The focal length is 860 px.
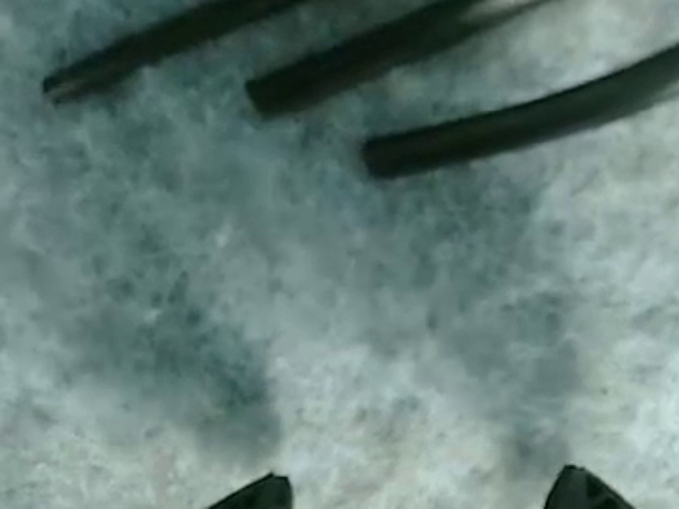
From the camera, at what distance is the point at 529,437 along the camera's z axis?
0.127m

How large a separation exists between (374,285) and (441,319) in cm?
1.1

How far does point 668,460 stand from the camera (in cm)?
12.7

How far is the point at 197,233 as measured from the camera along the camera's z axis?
11.8cm

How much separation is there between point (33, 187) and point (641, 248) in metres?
0.083

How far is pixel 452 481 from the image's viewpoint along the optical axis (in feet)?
0.422

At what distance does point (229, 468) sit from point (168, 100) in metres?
0.054

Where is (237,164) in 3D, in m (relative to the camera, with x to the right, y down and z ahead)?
(-0.013, -0.012, 0.116)

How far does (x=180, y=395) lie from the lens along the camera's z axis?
4.92 inches

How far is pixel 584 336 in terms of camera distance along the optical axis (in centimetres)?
12.2

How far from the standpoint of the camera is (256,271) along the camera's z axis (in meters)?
0.120

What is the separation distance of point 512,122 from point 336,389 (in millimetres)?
46

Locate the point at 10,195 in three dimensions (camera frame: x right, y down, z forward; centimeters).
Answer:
(-4.4, -0.8, 11.7)

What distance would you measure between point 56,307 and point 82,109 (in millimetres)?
28

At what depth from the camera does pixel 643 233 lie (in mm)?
117

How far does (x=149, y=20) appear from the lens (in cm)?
11.1

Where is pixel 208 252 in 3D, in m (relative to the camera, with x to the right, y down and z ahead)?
(-0.018, 0.000, 0.119)
